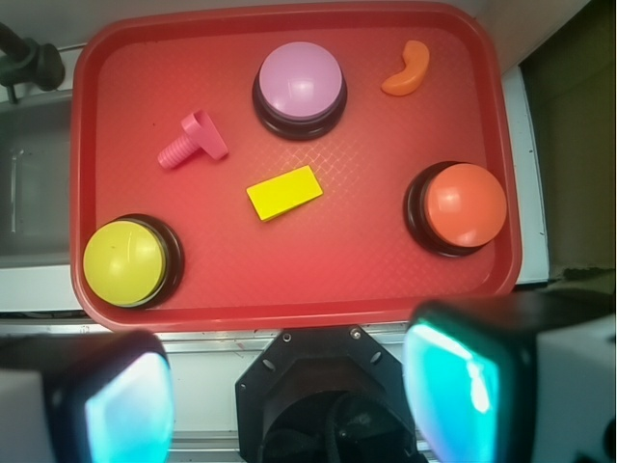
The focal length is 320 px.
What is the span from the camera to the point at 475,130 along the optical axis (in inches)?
12.14

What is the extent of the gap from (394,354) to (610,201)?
0.23 metres

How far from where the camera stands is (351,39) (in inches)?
12.41

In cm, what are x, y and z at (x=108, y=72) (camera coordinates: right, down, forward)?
(-18.8, -16.6, 30.8)

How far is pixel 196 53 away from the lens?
0.31 metres

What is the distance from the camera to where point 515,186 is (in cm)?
29.0

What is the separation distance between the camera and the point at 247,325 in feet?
0.91

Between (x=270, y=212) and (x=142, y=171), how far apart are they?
132 millimetres

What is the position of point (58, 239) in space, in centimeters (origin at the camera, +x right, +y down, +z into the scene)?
(-23.0, 0.3, 29.9)

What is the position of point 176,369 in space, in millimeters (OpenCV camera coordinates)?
(-106, 122, 285)

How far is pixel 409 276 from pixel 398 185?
0.282 feet

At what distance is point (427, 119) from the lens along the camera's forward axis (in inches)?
12.13

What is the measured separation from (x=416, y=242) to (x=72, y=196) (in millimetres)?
323

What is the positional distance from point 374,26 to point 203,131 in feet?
0.69

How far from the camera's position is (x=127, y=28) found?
299 mm

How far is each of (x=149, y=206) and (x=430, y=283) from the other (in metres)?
0.27

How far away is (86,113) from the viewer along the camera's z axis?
0.30 m

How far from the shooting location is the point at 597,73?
23.7 cm
